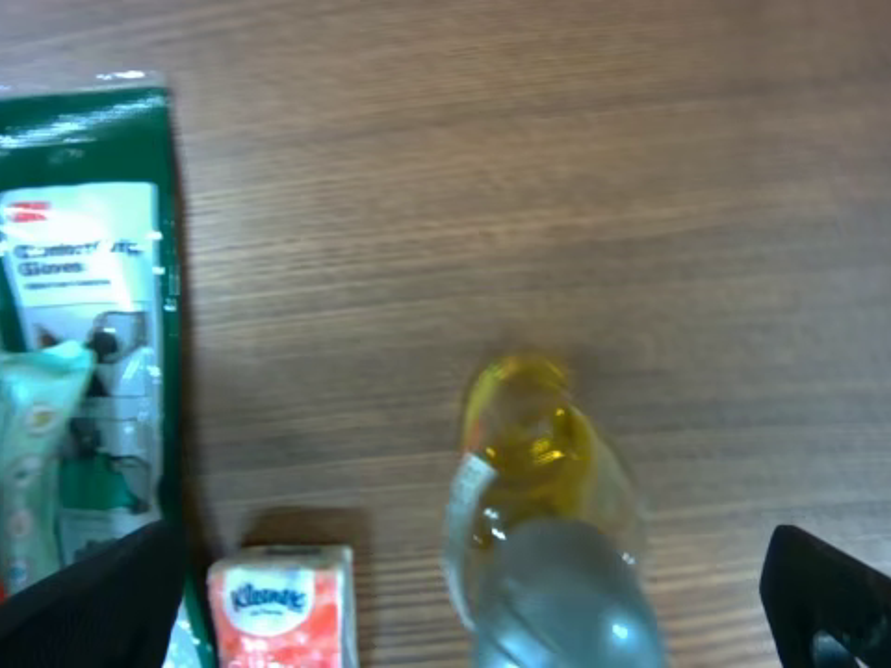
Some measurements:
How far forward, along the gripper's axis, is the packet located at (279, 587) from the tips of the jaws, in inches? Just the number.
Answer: 4.0
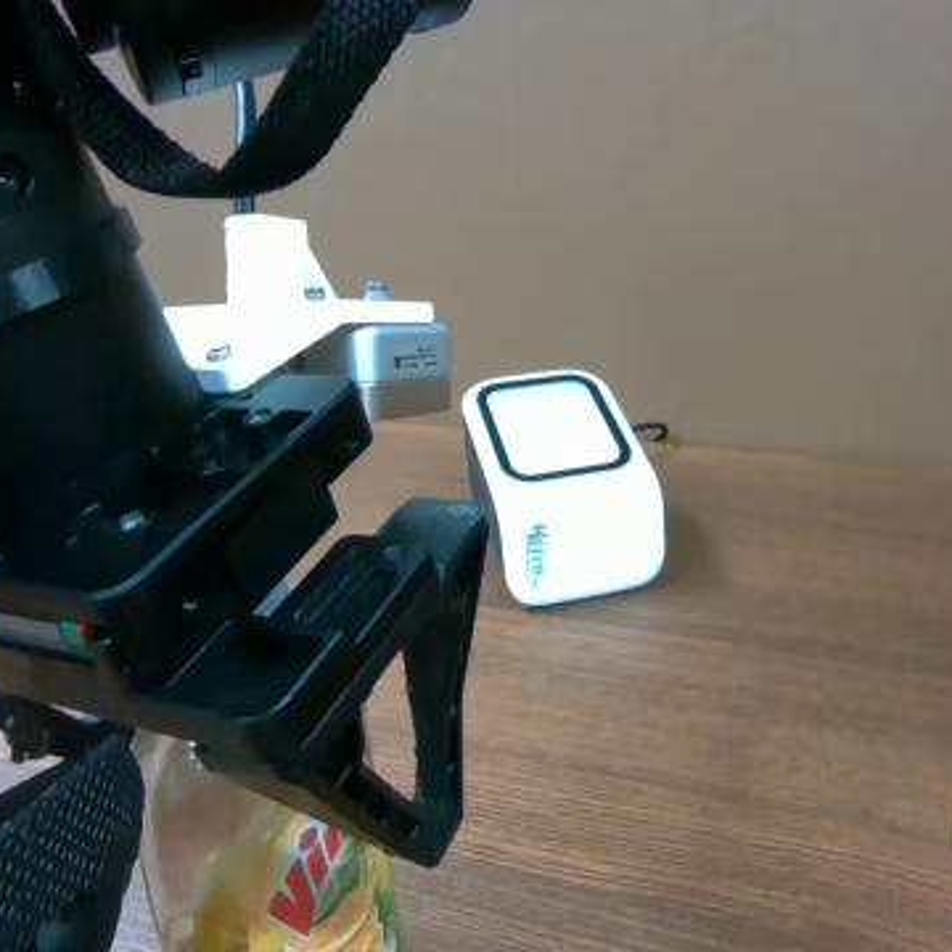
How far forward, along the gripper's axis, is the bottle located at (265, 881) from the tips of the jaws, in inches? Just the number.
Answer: 2.4
